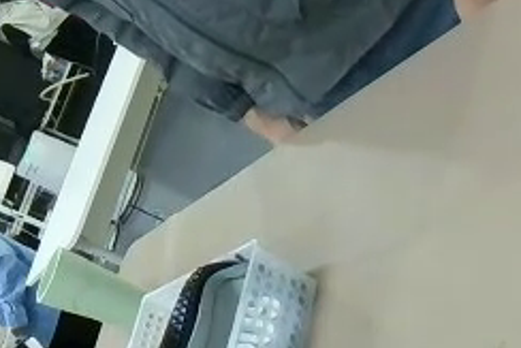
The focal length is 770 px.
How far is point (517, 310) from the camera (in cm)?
45.4
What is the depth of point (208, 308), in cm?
67.6
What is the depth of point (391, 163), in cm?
66.3
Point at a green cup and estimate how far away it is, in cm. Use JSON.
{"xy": [75, 285], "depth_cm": 106.2}
